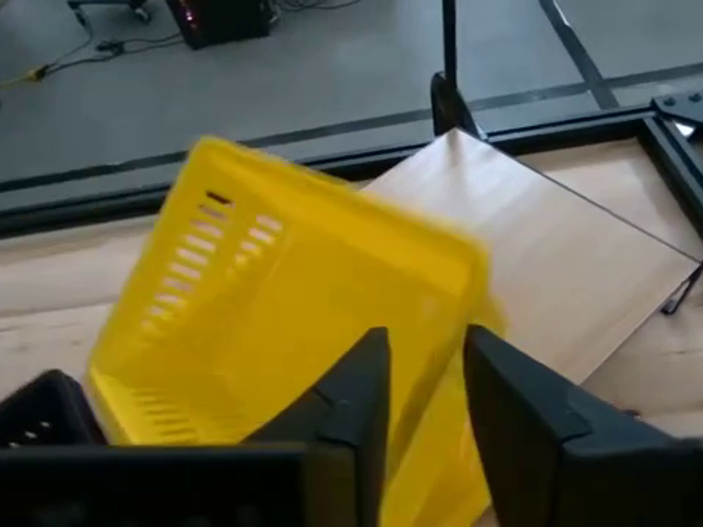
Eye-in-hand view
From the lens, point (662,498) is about 3.9 centimeters away.
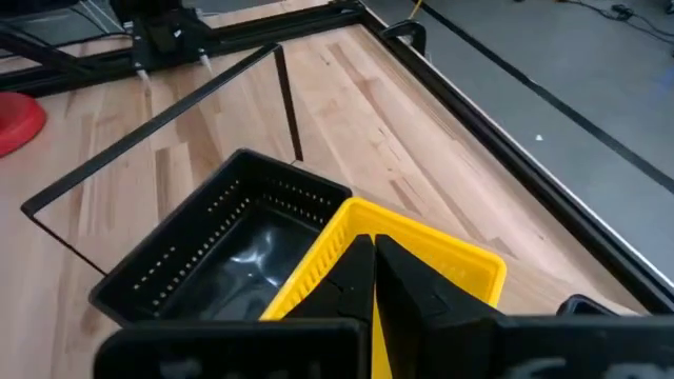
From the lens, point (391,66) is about 59.1 centimeters away.
